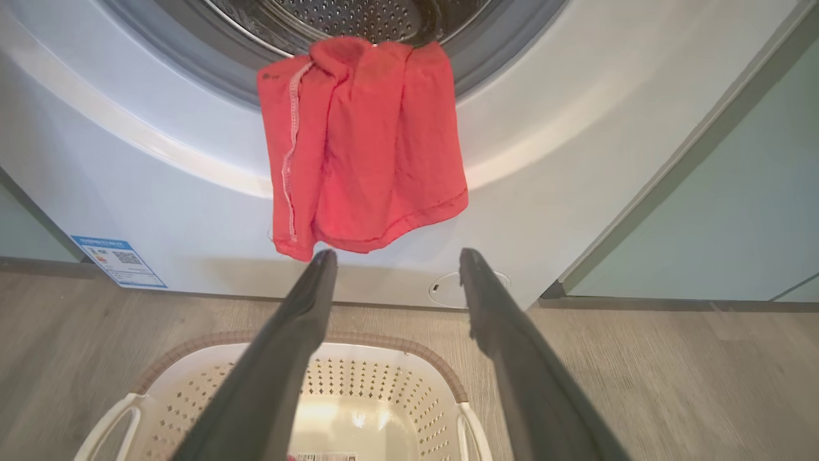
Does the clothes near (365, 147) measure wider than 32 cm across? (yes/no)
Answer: no
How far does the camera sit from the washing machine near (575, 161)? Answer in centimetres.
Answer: It's 26.7 cm away.
